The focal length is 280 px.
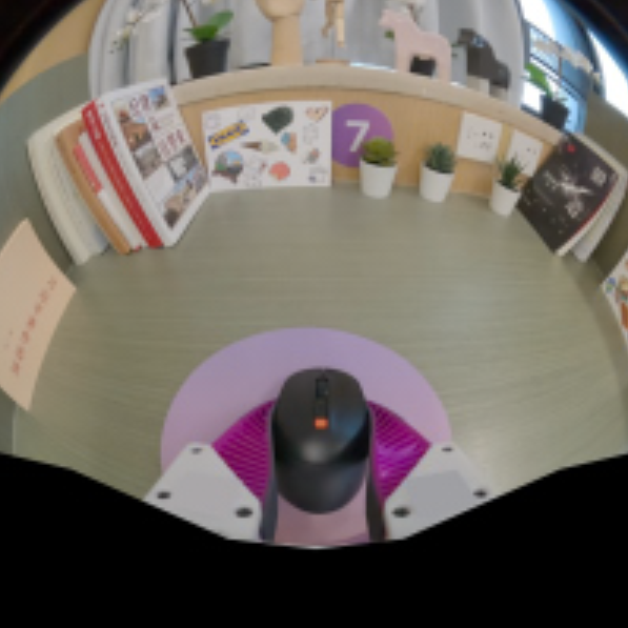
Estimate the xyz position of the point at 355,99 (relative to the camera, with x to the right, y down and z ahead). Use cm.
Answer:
(6.4, -33.2, 33.0)

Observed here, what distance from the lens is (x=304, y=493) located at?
121mm

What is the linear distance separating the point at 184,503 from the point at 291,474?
0.06 m

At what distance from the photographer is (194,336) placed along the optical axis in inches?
10.00

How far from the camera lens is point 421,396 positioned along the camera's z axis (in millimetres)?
209

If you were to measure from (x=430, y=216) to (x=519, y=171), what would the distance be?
0.22m

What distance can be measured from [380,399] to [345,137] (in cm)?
39.5

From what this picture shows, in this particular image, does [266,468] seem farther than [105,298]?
No

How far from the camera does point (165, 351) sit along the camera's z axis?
0.24 metres

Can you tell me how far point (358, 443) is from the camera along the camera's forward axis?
119mm

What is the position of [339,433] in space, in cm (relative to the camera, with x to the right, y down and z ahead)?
(1.1, 5.4, 11.6)

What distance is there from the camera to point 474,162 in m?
0.39

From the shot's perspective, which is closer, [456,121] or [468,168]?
[456,121]

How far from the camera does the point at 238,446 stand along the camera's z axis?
105 mm

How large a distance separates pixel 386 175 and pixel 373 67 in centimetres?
18.8

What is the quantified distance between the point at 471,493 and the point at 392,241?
0.32 meters

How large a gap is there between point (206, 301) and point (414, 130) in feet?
1.35

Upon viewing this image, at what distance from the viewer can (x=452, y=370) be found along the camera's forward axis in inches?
8.93

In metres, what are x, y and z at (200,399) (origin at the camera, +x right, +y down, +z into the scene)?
(-0.094, 0.072, 0.209)

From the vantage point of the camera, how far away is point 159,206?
1.003 feet

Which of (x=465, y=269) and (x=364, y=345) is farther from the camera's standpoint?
(x=465, y=269)

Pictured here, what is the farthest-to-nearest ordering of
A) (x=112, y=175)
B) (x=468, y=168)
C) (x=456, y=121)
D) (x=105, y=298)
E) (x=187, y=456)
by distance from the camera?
(x=468, y=168), (x=456, y=121), (x=105, y=298), (x=112, y=175), (x=187, y=456)

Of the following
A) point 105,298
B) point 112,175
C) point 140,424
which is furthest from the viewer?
point 105,298
